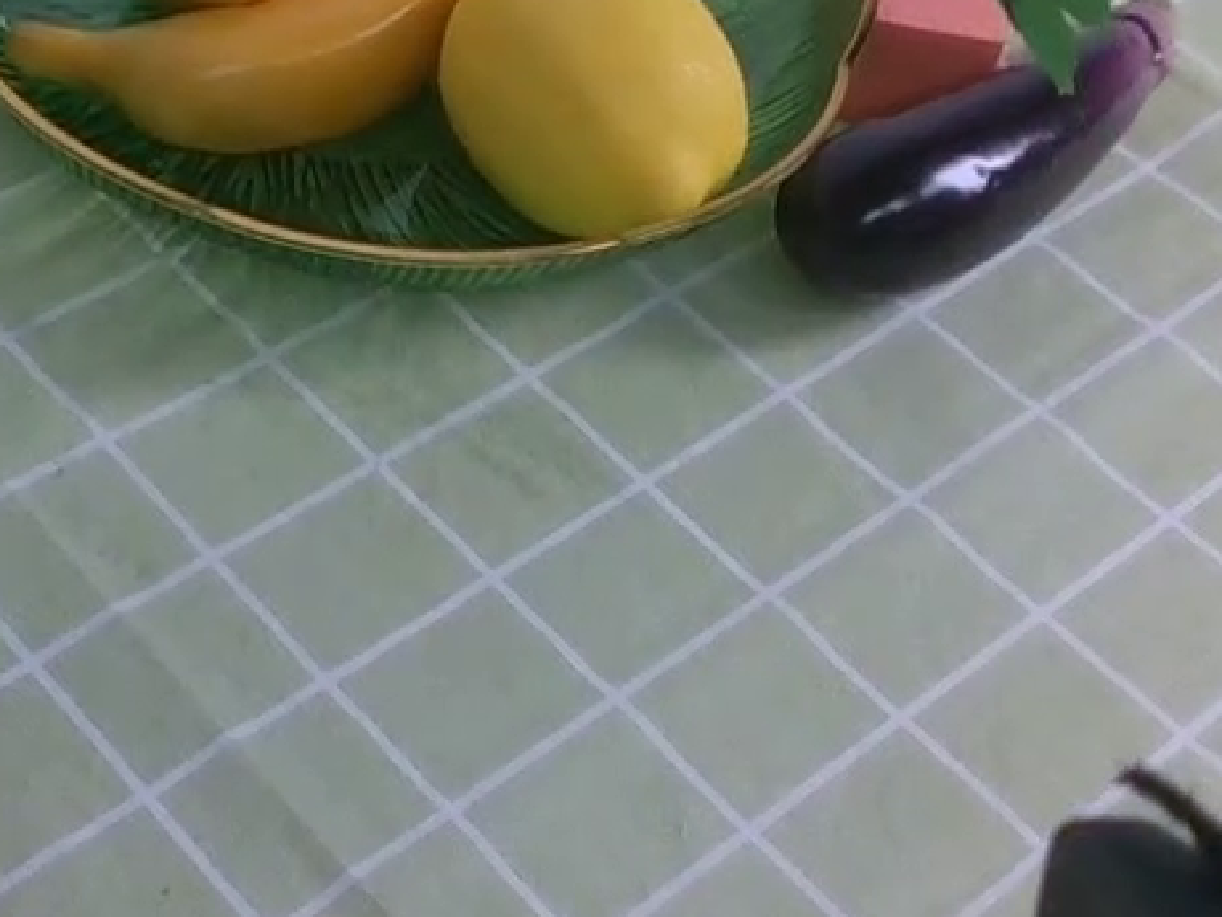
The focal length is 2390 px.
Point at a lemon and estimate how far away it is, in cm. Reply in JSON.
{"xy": [600, 83], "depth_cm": 54.6}
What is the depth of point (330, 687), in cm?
51.4
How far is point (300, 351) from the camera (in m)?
0.583
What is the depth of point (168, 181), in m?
0.589
